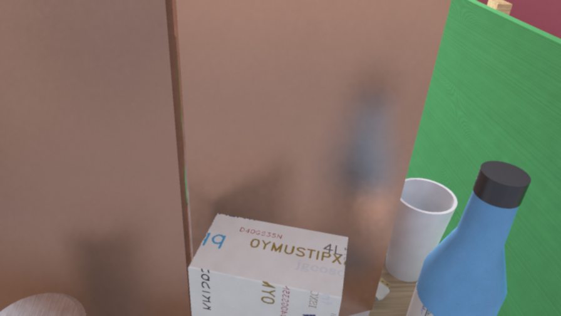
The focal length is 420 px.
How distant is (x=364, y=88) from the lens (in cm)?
30.4

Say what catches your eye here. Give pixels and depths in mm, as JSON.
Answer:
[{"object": "cup", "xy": [418, 226], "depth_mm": 443}, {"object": "bottle", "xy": [473, 249], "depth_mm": 288}]

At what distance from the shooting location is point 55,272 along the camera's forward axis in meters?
0.338

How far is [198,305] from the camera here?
280 millimetres

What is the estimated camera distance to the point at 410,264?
0.478 metres

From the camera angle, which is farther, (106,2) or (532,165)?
(532,165)

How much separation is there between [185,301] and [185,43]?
214 mm

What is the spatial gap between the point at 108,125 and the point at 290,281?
0.490ft

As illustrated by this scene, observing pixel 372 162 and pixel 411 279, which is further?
pixel 411 279

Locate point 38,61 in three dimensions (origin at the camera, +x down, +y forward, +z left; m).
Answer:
(-0.056, 0.247, 0.141)

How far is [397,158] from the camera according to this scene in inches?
13.81

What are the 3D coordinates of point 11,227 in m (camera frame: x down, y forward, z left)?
(0.052, 0.315, 0.200)

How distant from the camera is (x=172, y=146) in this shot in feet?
0.897

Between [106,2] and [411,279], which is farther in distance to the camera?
[411,279]

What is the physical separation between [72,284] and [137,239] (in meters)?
0.080

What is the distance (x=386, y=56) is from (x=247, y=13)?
4.15 inches

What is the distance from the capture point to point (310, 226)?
0.359 metres

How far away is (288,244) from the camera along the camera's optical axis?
0.286m
